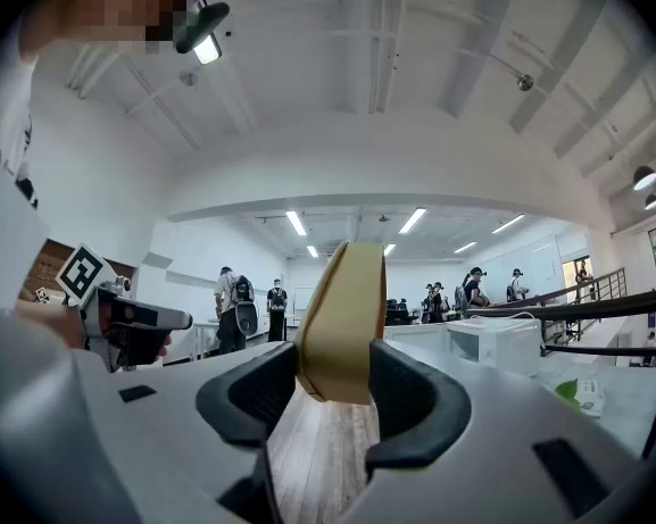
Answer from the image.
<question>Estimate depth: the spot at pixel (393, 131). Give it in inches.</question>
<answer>66.1 inches</answer>
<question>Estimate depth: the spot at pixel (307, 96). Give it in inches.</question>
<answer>64.6 inches</answer>
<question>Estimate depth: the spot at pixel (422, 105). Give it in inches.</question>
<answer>68.3 inches</answer>
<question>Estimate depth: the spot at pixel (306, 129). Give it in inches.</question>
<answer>70.4 inches</answer>
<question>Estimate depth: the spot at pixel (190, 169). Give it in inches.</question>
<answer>73.9 inches</answer>
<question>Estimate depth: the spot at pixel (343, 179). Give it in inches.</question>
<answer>63.4 inches</answer>
